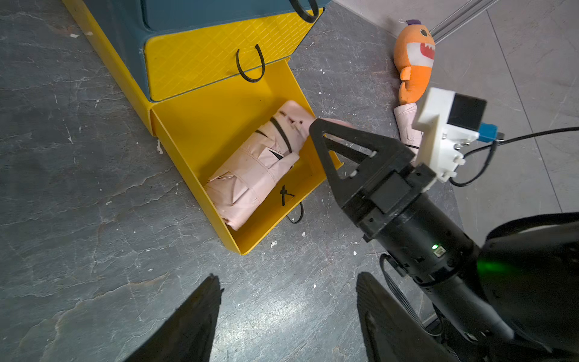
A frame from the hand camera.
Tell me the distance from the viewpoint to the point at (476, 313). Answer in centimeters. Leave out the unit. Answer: 13.1
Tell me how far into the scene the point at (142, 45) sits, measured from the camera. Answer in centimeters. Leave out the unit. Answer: 12.0
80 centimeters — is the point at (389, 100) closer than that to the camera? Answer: yes
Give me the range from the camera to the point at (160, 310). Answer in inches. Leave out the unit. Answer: 8.1
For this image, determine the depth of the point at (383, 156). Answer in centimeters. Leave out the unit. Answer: 15.6
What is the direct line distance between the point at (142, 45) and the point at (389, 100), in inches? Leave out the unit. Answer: 22.0
